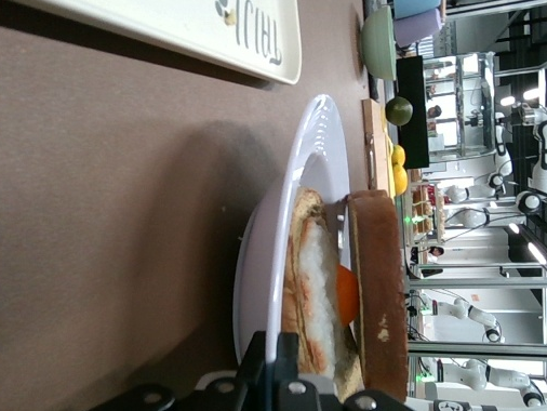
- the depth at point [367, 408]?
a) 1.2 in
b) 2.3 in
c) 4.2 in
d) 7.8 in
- c
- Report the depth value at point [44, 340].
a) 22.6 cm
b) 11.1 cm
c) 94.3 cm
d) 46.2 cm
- b
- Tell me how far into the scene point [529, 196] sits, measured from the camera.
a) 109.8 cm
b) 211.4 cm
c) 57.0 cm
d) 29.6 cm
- b
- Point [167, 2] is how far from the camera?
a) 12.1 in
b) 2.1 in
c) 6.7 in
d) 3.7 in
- c
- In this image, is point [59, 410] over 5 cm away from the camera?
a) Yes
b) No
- a
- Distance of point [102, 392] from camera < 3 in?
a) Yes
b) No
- b
